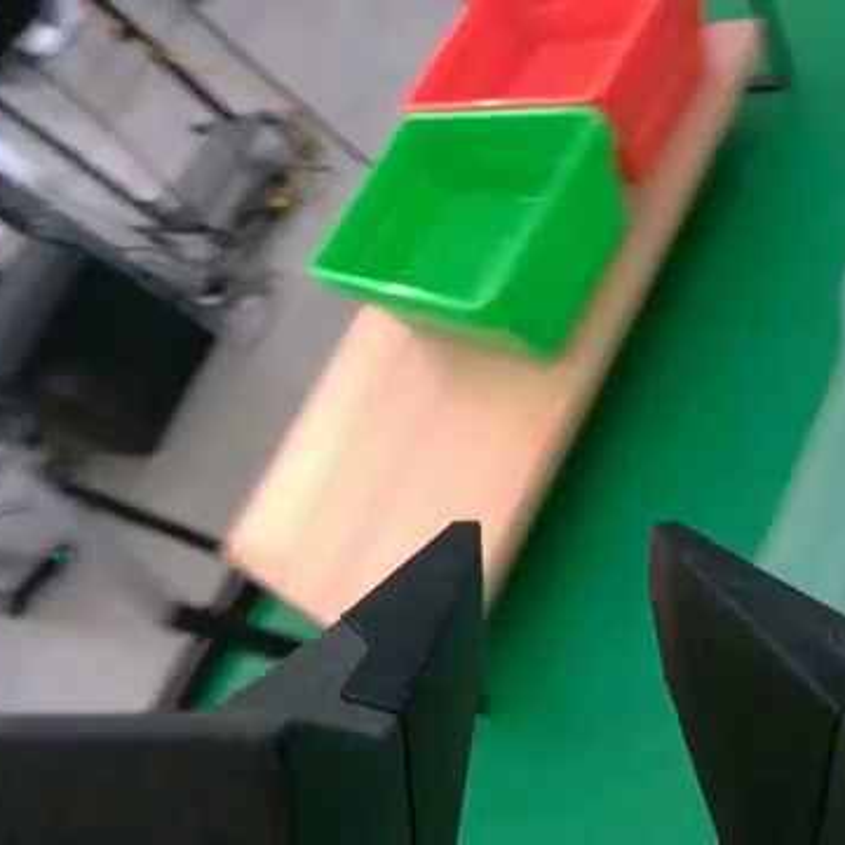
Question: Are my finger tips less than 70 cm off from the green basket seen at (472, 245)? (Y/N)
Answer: Y.

